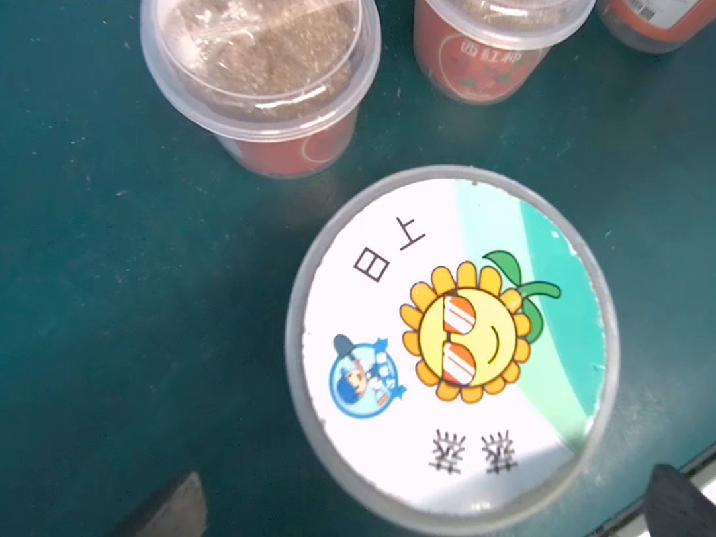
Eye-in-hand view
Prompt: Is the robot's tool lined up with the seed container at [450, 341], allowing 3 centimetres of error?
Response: Yes.

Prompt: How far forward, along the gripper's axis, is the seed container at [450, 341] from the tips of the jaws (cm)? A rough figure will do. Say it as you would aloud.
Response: Two centimetres.

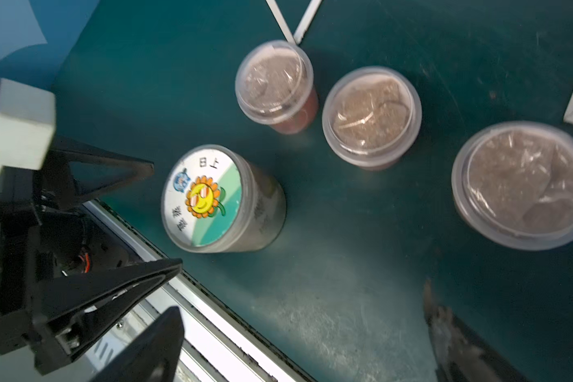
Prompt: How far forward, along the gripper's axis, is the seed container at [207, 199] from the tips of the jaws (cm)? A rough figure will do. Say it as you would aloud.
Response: Thirteen centimetres.

